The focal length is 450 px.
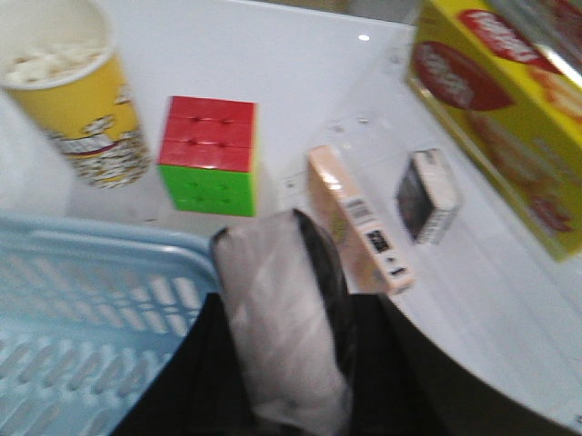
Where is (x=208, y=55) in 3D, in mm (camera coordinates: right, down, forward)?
(-108, -207, 613)

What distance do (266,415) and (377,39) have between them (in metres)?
0.641

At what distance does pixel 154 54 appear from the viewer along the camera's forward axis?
0.611 metres

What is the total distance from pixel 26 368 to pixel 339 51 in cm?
52.6

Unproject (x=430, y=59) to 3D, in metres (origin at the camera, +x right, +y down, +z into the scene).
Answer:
(0.113, -0.117, 0.357)

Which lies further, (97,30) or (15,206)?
(15,206)

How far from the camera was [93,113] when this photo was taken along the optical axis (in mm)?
388

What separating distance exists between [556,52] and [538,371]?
29.7 cm

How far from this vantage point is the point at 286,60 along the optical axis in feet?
2.023

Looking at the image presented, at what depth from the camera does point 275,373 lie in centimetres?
8.7

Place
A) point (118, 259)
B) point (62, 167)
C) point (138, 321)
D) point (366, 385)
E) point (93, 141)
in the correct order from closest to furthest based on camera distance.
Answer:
1. point (366, 385)
2. point (118, 259)
3. point (138, 321)
4. point (93, 141)
5. point (62, 167)

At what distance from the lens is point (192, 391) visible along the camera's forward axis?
8.4 centimetres

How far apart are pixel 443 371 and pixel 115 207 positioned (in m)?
0.461

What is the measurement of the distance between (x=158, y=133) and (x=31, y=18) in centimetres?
18.4

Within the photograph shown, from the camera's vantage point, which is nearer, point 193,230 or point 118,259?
point 118,259

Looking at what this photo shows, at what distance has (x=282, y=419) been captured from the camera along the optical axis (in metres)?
0.086

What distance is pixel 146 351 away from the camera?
411 millimetres

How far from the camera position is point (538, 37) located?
307mm

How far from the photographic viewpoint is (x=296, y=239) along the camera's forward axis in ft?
0.322

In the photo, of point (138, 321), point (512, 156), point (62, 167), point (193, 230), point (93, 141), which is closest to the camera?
point (512, 156)

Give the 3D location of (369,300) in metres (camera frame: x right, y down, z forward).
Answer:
(0.021, 0.024, 0.113)

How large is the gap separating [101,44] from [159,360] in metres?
0.280

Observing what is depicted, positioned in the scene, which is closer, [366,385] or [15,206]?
[366,385]
